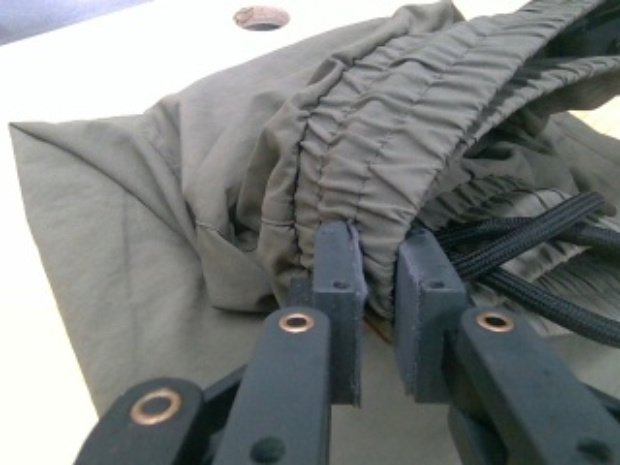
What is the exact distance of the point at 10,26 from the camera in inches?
60.05

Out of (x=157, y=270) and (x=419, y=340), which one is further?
(x=157, y=270)

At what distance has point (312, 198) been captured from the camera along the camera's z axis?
12.1 cm

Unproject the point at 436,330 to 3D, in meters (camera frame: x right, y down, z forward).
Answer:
(0.024, 0.019, 0.079)

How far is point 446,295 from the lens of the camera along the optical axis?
76 millimetres

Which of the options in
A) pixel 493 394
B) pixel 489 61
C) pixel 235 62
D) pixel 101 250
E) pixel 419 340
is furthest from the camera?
pixel 235 62

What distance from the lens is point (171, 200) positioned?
188 mm

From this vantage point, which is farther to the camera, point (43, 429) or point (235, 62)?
point (235, 62)

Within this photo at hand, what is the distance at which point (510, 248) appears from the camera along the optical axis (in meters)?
0.103

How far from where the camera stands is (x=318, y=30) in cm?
34.7

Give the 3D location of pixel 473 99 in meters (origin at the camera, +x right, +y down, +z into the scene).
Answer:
(0.038, -0.031, 0.096)

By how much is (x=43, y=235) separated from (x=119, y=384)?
7.6 cm

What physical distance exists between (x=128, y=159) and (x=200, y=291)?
73 millimetres

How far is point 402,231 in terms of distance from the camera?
3.74 inches

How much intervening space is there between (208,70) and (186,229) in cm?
17.0

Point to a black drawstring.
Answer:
[595, 299]

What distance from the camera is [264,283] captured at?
16.7 centimetres

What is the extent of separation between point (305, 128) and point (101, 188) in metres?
0.112
